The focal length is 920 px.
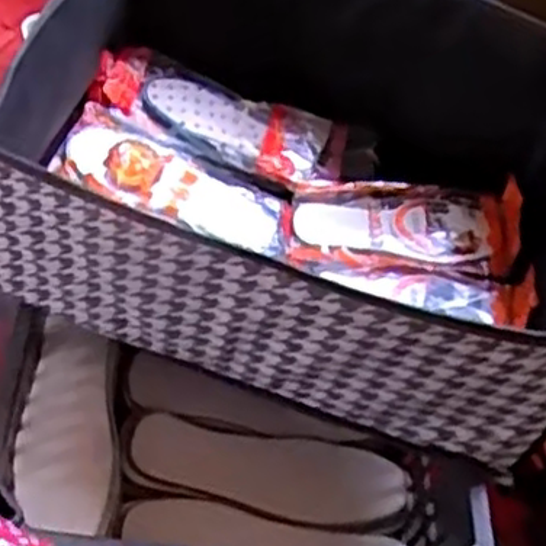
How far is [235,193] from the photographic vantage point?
78.7 centimetres

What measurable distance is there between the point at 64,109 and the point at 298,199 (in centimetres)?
21.6

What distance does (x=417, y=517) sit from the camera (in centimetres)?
75.9

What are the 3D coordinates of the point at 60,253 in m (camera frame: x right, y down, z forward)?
(-0.139, -0.013, 0.592)

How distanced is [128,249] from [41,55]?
0.180 m

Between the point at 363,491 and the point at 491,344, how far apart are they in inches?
10.82

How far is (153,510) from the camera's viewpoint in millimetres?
731

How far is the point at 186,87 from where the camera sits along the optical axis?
0.828m

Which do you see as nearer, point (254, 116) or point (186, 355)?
point (186, 355)

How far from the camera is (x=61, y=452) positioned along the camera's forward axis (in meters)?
0.662

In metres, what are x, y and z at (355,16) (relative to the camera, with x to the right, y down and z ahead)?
(0.069, -0.216, 0.760)

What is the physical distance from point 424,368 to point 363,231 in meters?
0.238

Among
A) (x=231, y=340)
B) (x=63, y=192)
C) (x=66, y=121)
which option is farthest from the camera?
(x=66, y=121)

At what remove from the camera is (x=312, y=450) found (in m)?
0.781

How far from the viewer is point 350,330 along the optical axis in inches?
21.79

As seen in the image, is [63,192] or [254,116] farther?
[254,116]

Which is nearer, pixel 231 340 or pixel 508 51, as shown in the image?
pixel 231 340

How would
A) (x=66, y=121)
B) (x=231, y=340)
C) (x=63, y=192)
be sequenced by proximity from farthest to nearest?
(x=66, y=121) → (x=231, y=340) → (x=63, y=192)

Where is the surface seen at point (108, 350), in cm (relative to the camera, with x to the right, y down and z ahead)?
(-12.9, 6.0, 72.1)

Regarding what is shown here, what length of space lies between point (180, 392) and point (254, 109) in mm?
257

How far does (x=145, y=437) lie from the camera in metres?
0.755

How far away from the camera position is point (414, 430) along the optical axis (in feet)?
2.169

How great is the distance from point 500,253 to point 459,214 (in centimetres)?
4.8
